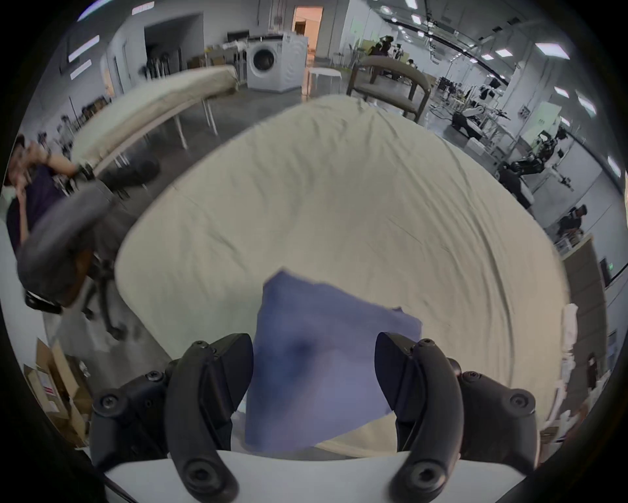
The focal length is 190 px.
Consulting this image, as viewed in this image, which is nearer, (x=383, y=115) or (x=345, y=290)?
(x=345, y=290)

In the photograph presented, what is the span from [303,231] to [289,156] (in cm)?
23.1

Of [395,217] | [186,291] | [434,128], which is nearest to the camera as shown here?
[186,291]

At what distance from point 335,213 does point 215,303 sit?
0.261m

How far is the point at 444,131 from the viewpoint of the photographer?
2.167m

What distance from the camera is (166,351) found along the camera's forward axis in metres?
0.199

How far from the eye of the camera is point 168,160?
1.032 meters

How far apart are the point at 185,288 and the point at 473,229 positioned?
0.674 m

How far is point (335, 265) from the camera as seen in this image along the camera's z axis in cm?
29.8

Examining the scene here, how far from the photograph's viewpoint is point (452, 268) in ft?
1.058

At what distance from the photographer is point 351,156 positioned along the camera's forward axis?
1.472ft

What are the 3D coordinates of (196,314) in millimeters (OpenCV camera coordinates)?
(-177, 93, 232)

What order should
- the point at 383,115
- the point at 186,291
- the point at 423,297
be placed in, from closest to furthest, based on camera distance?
the point at 186,291 < the point at 423,297 < the point at 383,115

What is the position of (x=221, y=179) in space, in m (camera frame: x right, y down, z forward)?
(-0.207, -0.162, 0.363)

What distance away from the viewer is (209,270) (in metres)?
0.262

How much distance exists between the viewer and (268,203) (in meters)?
0.342

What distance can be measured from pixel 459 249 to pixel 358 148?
383 millimetres

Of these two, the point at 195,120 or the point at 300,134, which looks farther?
the point at 195,120

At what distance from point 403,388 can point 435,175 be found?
0.613m

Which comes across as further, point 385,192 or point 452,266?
point 385,192

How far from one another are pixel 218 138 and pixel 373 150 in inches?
52.78

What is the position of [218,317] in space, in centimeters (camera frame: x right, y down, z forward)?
(-14.0, 9.5, 23.6)

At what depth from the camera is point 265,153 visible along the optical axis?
1.375ft
